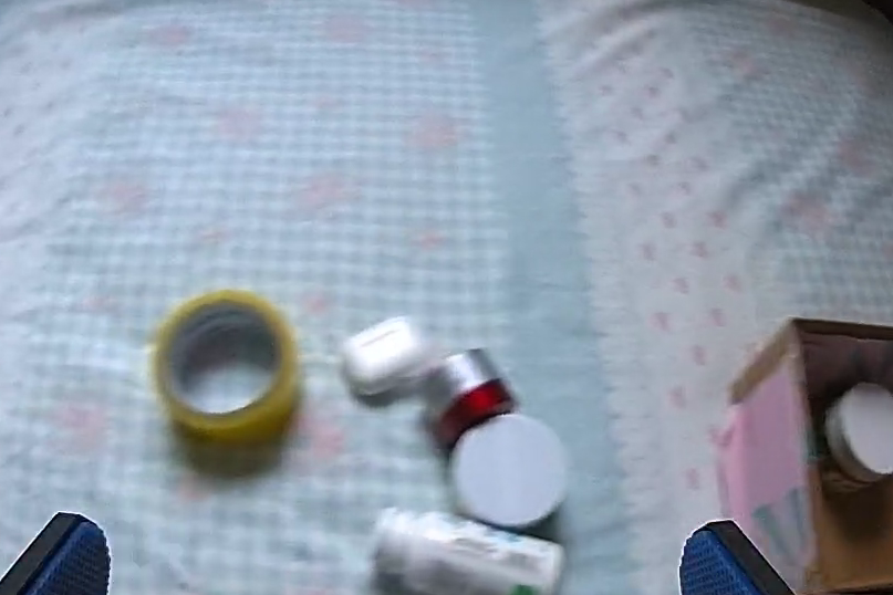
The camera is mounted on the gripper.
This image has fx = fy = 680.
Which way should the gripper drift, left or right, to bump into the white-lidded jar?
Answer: right
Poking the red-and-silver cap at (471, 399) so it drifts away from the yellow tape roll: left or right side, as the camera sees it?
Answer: left
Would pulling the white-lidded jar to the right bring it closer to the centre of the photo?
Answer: no
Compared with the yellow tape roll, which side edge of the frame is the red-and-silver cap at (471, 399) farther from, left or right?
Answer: left
